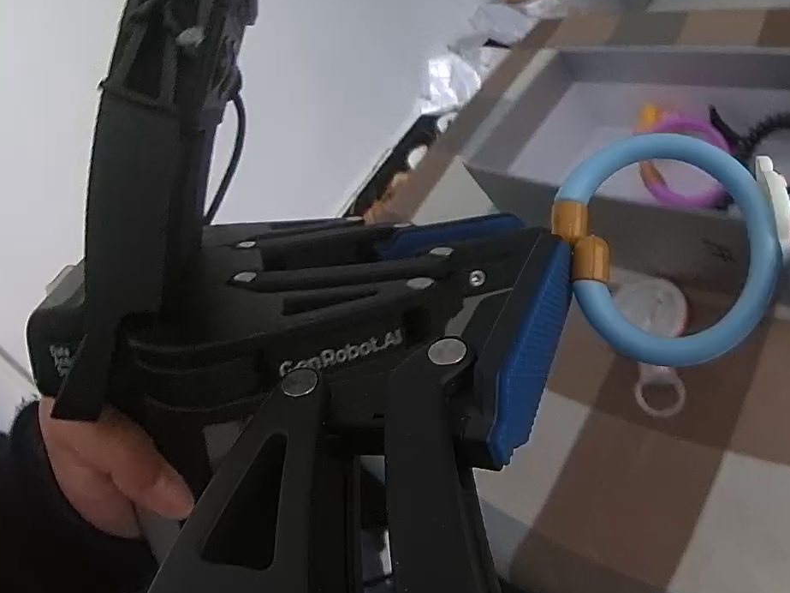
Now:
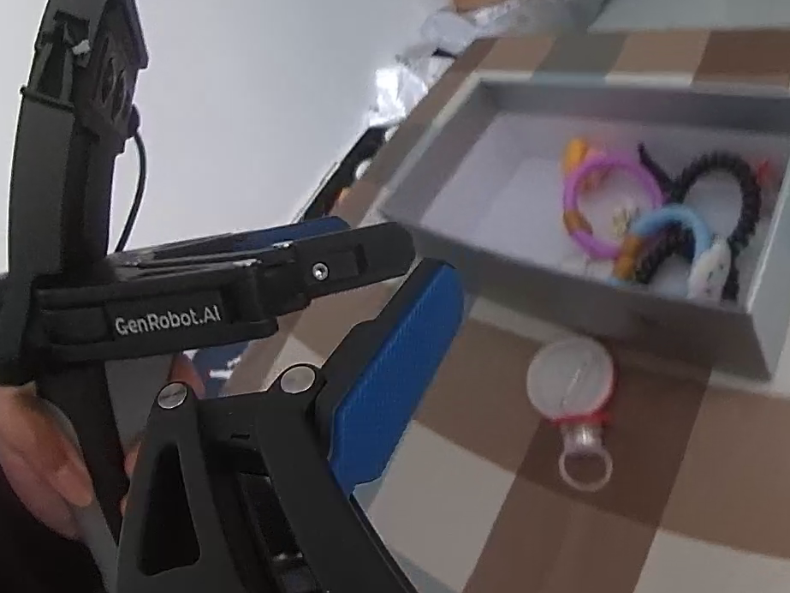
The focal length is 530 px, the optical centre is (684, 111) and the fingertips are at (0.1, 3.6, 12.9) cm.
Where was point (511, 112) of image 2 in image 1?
[585, 81]
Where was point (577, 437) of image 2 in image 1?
[653, 367]
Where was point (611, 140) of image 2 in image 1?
[682, 104]
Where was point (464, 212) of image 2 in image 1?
[542, 171]
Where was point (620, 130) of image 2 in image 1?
[691, 94]
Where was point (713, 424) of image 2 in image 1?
[779, 354]
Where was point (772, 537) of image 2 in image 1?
out of view
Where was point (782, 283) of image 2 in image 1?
out of view
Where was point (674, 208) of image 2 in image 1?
[742, 161]
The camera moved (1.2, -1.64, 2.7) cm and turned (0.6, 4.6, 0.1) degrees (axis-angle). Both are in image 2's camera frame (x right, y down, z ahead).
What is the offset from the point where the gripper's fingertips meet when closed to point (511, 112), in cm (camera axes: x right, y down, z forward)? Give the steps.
Match in image 1: (585, 81)
Lens distortion: too large to triangulate
Depth by eye ~ 28.6 cm
Right of the camera ~ -9.7 cm
Down from the camera ~ 0.1 cm
From the fingertips = (right, down, depth) - fingertips = (-9.7, 0.1, 28.6) - (0.1, 3.6, 12.9) = (-9.8, -3.5, 15.7) cm
Is that point where the fingertips would close? no
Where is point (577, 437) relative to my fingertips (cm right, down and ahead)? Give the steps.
Match in image 1: (653, 367)
Lens distortion: too large to triangulate
Depth by eye ~ 16.6 cm
Right of the camera ~ -4.0 cm
Down from the camera ~ 12.0 cm
From the fingertips = (right, down, depth) - fingertips = (-4.0, 12.0, 16.6) - (0.1, 3.6, 12.9) = (-4.1, 8.4, 3.7) cm
Is that point where the fingertips would close? no
